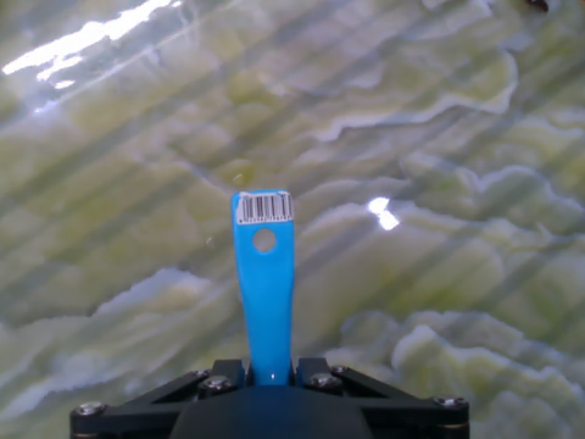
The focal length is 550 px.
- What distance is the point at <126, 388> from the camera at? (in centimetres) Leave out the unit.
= 28.5
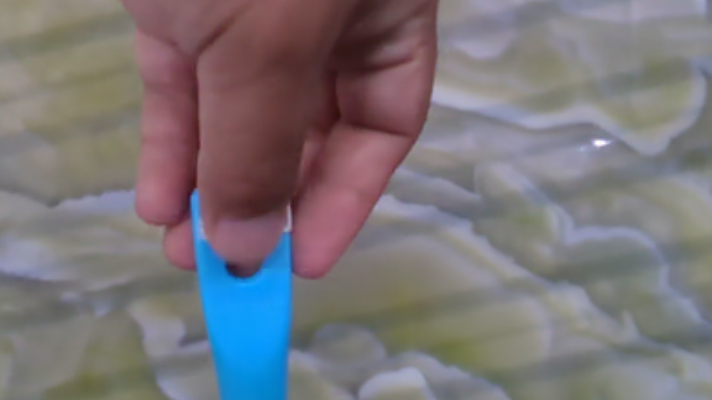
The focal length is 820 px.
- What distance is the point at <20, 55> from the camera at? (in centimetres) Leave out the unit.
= 35.7
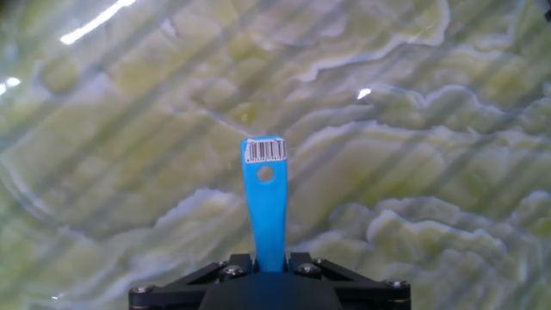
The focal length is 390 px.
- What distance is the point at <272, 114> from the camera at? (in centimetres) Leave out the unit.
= 30.2
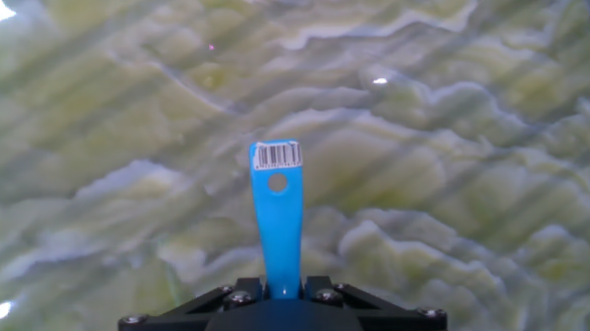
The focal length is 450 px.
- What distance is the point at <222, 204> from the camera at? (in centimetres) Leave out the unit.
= 28.4
